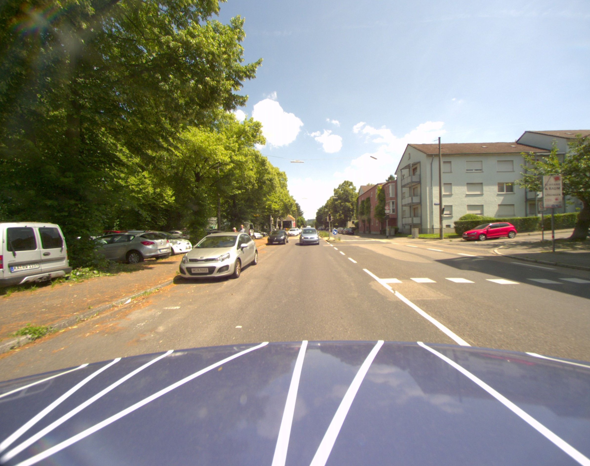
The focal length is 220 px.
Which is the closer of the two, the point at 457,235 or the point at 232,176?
the point at 232,176

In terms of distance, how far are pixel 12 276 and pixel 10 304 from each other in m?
0.68

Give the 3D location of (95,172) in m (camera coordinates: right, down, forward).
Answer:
(-6.96, -2.13, 8.19)

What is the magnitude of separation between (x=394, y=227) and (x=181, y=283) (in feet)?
102

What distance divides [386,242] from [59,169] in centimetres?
2082

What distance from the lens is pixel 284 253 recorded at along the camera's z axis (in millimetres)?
14851

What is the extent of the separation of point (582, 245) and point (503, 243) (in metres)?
4.21

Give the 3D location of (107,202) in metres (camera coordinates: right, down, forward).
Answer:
(-6.32, -1.04, 7.92)

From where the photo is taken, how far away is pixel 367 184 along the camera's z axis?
63168 millimetres

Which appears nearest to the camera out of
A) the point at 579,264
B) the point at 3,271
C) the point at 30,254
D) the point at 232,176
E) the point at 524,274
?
the point at 3,271

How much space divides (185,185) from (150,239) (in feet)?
19.3

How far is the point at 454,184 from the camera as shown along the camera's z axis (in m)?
26.8

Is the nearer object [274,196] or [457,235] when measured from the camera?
[457,235]

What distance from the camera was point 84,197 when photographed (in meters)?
7.68

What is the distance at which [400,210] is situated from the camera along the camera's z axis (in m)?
35.2

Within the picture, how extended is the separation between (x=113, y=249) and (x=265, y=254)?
7673 mm

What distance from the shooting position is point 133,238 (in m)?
10.2

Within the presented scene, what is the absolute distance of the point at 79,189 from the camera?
727cm

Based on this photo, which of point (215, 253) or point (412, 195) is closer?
point (215, 253)

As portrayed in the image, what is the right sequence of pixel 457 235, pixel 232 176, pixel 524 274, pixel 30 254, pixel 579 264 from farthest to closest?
pixel 457 235, pixel 232 176, pixel 579 264, pixel 524 274, pixel 30 254

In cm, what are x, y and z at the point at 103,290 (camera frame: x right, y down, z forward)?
(-501, 152, 620)

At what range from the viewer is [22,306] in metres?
5.06

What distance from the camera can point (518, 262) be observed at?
9.20m
